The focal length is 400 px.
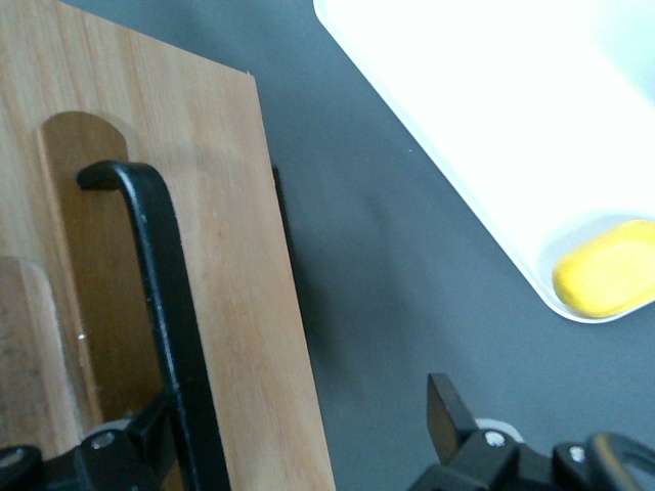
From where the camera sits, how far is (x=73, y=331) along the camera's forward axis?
0.443 feet

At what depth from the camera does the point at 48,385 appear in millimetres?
131

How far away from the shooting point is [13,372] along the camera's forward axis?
12.5 centimetres

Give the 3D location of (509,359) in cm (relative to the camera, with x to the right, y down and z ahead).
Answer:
(14.9, 9.6, 33.1)

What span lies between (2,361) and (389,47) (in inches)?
13.52

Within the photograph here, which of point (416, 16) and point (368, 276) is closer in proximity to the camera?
point (416, 16)

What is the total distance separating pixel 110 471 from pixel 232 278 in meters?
0.118

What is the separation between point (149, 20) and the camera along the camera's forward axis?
50.0 centimetres

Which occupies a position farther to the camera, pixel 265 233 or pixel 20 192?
pixel 265 233

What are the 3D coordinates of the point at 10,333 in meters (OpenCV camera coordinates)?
(-0.105, 0.029, 0.127)

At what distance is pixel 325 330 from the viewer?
16.79 inches

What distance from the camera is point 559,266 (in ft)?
0.933

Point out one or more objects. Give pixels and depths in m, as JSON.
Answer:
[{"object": "black handle", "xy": [163, 298], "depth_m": 0.113}]

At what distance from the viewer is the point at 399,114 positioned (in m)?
0.349

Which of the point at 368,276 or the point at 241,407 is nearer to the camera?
the point at 241,407

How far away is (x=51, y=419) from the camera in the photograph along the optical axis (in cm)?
13.0

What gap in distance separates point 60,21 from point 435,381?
0.198m

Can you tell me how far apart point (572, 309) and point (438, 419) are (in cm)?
21.0
